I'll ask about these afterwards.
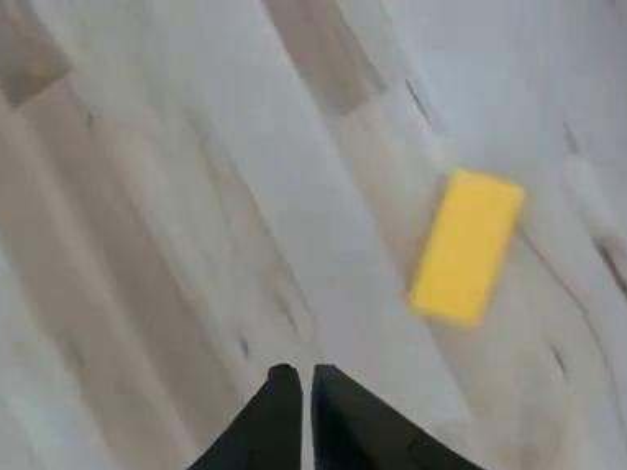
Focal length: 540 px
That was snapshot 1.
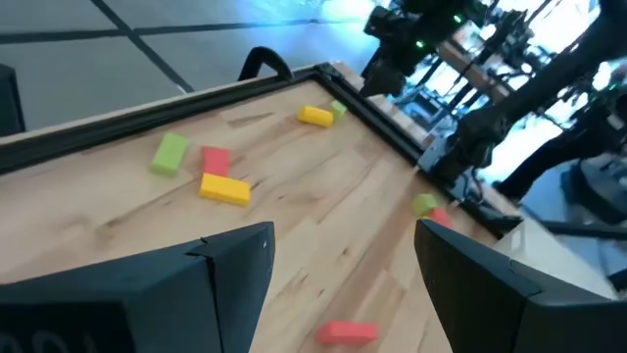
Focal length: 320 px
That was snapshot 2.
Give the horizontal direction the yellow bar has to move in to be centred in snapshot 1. left
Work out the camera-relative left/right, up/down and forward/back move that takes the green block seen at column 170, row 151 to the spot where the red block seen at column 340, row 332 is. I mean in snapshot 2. right: 208 millimetres, then down: 198 millimetres, then back: 62 millimetres
